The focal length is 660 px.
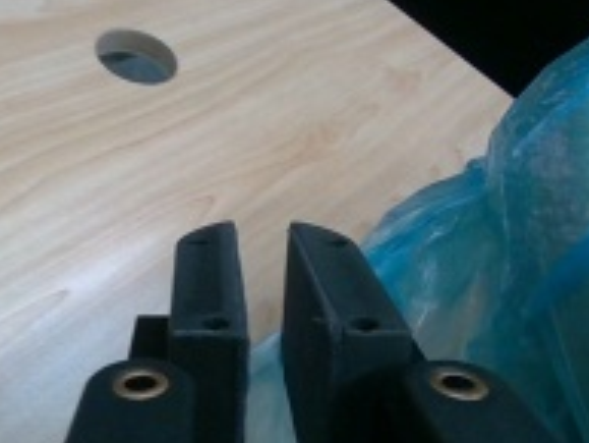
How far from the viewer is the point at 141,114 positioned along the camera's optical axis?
14.17 inches

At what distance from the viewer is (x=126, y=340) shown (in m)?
0.269

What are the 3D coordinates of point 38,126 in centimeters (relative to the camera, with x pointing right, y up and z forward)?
(-12.9, 4.8, 32.3)

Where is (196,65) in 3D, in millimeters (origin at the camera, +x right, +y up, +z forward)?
(-61, 95, 407)

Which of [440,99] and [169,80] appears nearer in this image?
[169,80]

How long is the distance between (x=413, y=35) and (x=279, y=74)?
0.154 m

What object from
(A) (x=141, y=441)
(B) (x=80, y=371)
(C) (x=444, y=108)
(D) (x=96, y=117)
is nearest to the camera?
(A) (x=141, y=441)

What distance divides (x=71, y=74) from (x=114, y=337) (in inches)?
6.49

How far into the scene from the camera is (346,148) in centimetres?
41.4

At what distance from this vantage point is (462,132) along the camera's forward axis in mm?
478

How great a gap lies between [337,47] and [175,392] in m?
0.441

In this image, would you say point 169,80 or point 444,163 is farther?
point 444,163

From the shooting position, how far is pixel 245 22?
0.459m

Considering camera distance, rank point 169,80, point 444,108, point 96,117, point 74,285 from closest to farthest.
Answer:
point 74,285
point 96,117
point 169,80
point 444,108

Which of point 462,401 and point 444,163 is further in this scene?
point 444,163

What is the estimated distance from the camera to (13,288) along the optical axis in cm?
26.1

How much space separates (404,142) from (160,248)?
0.200 m

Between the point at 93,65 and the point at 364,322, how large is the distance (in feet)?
1.076

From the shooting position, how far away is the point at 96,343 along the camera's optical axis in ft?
0.861

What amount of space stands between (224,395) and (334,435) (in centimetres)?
1.4

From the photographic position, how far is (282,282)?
325 mm

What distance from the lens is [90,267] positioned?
0.284 m

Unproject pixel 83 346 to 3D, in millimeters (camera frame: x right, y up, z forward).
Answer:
(-86, -51, 259)
